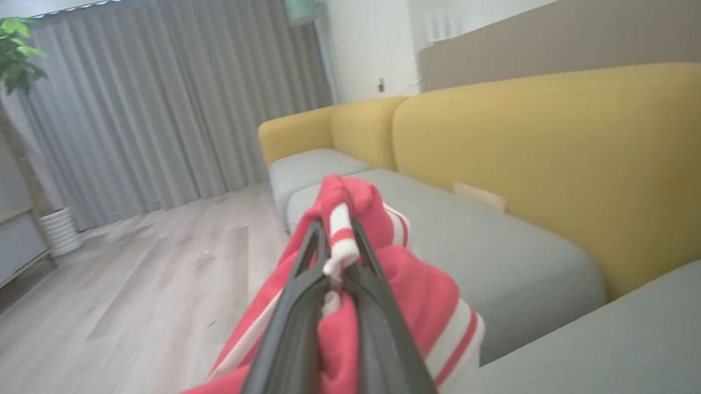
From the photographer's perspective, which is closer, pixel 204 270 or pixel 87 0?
pixel 204 270

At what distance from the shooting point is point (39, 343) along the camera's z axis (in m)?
1.282

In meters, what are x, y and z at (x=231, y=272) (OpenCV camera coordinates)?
(-0.636, 0.404, 1.608)

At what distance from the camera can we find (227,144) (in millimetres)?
3418

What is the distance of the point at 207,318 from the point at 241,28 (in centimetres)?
305.2

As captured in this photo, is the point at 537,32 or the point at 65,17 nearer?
the point at 537,32

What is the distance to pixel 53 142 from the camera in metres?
2.883

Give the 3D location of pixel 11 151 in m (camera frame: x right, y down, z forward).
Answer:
(-2.753, -0.372, 2.254)

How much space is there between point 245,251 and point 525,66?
5.442ft

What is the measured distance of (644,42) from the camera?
77.8cm

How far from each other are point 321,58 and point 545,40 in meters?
2.879

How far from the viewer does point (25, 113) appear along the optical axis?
2746mm

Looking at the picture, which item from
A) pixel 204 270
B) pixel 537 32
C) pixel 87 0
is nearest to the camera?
pixel 537 32

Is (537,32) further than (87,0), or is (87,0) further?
(87,0)

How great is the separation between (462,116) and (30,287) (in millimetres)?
2831

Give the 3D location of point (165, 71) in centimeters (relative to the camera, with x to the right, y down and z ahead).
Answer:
(-189.9, -129.9, 306.3)

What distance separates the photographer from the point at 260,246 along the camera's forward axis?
1.882m

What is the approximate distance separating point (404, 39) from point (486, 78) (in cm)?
70.3

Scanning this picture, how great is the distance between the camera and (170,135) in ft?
10.534

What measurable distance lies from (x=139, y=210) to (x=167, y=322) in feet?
8.380

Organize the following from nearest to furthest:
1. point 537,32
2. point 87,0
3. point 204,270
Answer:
point 537,32 → point 204,270 → point 87,0

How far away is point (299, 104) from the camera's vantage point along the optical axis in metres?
3.567

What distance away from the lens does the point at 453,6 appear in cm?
170.8
